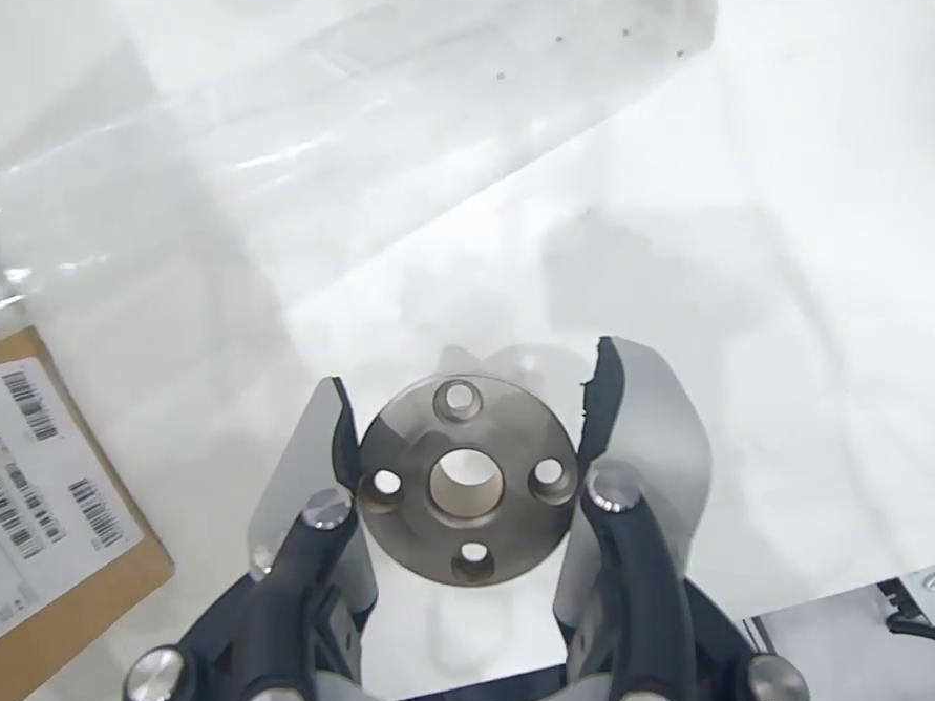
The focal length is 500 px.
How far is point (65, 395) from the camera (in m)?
0.23
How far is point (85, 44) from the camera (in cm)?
18.4
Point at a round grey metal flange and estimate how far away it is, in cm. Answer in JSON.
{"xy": [477, 517], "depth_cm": 10.9}
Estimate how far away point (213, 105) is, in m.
0.18
